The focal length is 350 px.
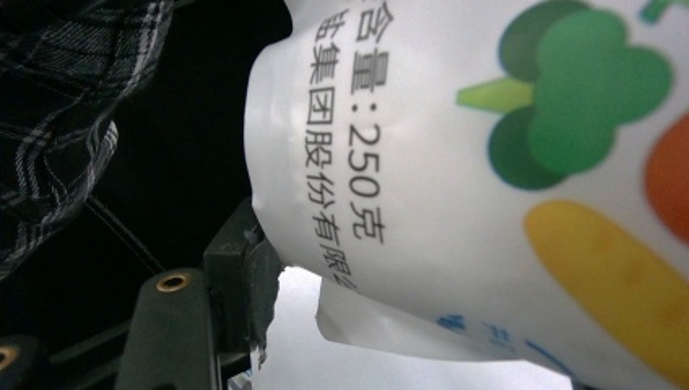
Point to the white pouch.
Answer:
[489, 163]

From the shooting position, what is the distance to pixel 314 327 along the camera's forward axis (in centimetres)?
25.7

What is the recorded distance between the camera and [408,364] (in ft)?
0.67

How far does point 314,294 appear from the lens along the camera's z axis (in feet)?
0.94

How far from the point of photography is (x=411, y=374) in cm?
19.9

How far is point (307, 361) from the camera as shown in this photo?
0.766 feet

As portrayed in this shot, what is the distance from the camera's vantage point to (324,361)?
22.9cm

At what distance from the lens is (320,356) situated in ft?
0.76
